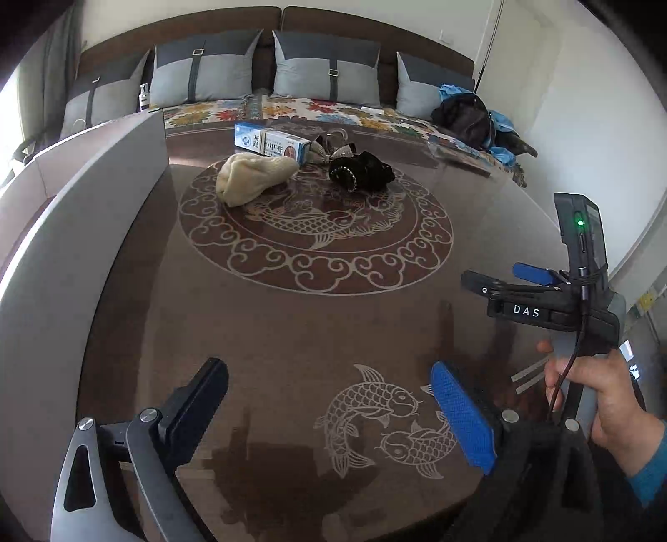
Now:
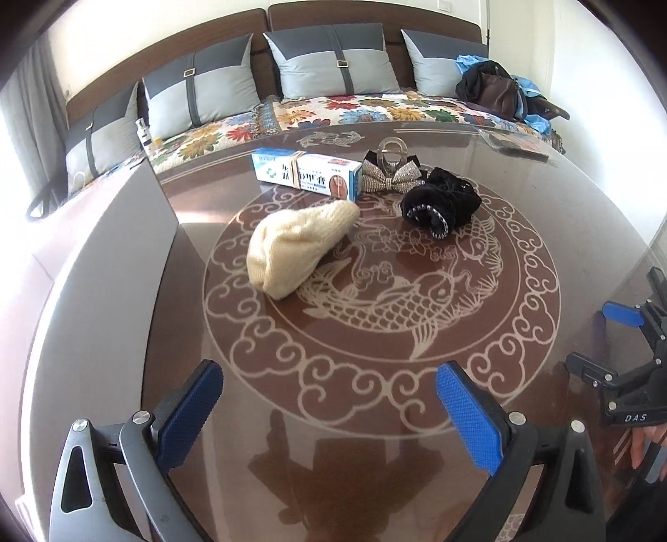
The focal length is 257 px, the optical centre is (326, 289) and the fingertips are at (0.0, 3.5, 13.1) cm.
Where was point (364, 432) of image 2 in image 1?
[268, 283]
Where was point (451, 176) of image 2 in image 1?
[376, 159]
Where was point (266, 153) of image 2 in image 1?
[245, 125]
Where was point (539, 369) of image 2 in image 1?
[417, 281]
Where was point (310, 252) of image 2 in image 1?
[258, 178]
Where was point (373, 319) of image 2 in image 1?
[290, 225]
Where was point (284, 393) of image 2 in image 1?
[220, 255]
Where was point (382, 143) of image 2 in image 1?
[330, 130]
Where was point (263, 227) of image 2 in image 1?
[233, 156]
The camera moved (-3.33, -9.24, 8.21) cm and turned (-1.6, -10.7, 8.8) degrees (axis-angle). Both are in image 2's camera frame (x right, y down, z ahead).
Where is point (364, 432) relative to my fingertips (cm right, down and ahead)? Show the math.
Match in image 1: (268, 283)
Lens distortion: too large to triangulate
Depth by eye ≈ 13.6 cm
Right of the camera ≈ 2.3 cm
Down from the camera ≈ 8.6 cm
From the fingertips = (right, down, depth) - fingertips = (2.3, 8.6, 13.6) - (0.0, 3.5, 13.1) = (2.3, 5.1, 0.5) cm
Would the fingertips close on that exact spot? no
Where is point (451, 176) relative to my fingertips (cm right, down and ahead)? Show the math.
Match in image 1: (376, 159)
Lens distortion: too large to triangulate
Depth by eye ≈ 23.0 cm
Right of the camera ≈ 13.2 cm
Down from the camera ≈ -12.0 cm
From the fingertips = (right, down, depth) - fingertips = (13.2, -12.0, 23.0) - (0.0, 3.5, 13.1) = (13.2, -15.5, 9.9) cm
Would the fingertips close on that exact spot? no
